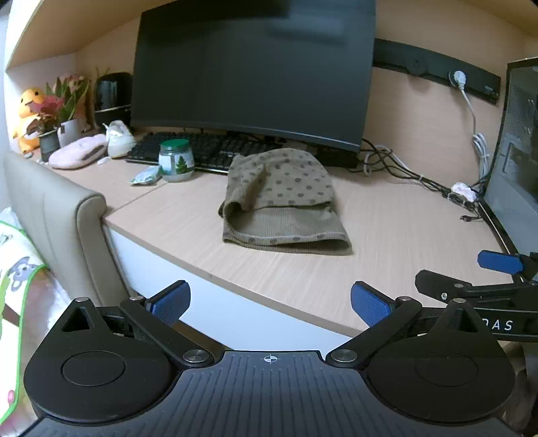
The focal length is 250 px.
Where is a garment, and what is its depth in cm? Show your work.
Location: (279, 202)
Opposite edges: (225, 196), (333, 203)
Size in the image = sqrt((333 - 225)^2 + (203 - 196)^2) = 108 px
Actual size ≈ 15.3 cm
Distance = focal length * actual size / size in the image = 250 * 15.3 / 108 = 35.4 cm
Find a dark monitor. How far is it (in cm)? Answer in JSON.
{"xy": [284, 69], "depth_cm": 45.3}
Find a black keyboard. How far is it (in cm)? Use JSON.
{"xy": [214, 152], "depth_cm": 55.6}
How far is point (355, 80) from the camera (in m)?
0.410
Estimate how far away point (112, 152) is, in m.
0.619
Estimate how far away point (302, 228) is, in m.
0.327
